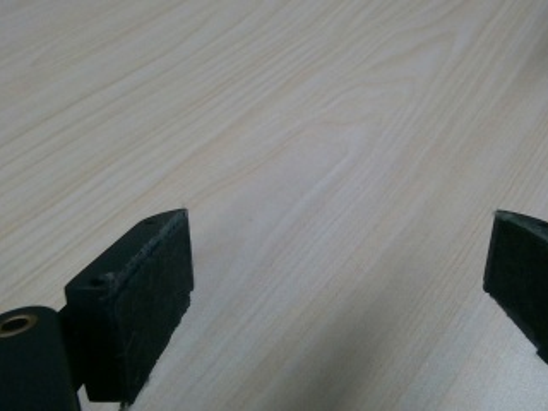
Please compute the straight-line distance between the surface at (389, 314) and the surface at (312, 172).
7.6 centimeters
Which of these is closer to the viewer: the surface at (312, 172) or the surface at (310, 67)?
the surface at (312, 172)
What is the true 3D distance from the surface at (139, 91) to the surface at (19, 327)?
18.3 centimeters
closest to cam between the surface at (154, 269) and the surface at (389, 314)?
the surface at (154, 269)
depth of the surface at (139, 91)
22.3 centimeters
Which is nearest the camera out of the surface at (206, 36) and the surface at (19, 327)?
the surface at (19, 327)
